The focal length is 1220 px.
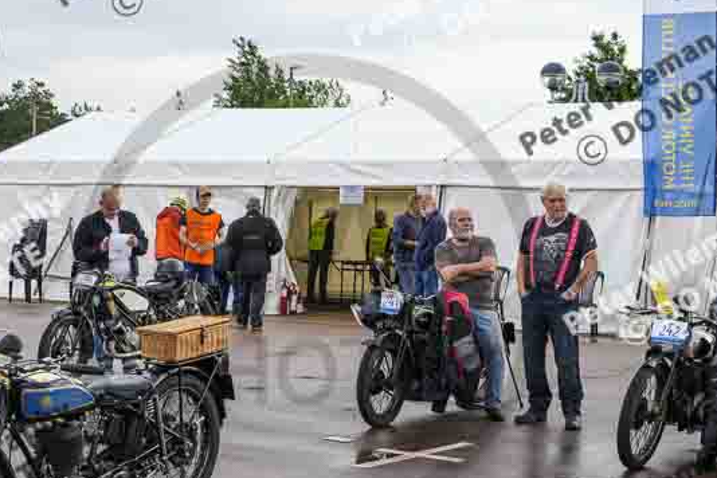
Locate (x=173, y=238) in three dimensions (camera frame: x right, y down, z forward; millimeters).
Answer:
(-2586, -11, 17029)

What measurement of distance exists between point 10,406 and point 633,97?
3465cm

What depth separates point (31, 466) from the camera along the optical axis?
5.45m

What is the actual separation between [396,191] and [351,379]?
35.9ft

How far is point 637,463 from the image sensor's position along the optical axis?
839 cm

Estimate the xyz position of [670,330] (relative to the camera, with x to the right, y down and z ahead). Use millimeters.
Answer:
(2137, 632, 8446)

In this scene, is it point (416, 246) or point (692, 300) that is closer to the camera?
point (692, 300)

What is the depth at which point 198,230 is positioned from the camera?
1695 centimetres

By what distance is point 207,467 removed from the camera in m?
6.86

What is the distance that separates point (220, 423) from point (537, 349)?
381cm

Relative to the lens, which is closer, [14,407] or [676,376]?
[14,407]

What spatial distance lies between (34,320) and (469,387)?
954 centimetres

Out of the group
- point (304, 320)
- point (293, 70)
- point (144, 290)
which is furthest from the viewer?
point (293, 70)

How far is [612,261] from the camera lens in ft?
58.9

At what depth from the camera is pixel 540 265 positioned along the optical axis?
10.0m

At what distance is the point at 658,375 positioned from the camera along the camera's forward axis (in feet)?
28.1

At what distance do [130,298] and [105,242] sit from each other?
6.91 m

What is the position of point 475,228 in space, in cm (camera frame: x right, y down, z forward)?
(176, -15, 1839)

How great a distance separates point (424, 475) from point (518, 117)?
12.4 metres

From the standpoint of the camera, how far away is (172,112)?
2428cm

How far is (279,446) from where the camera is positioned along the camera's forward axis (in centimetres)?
901

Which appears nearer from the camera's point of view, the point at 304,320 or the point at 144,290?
the point at 144,290

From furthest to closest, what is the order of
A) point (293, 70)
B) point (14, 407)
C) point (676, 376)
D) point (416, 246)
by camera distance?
point (293, 70)
point (416, 246)
point (676, 376)
point (14, 407)
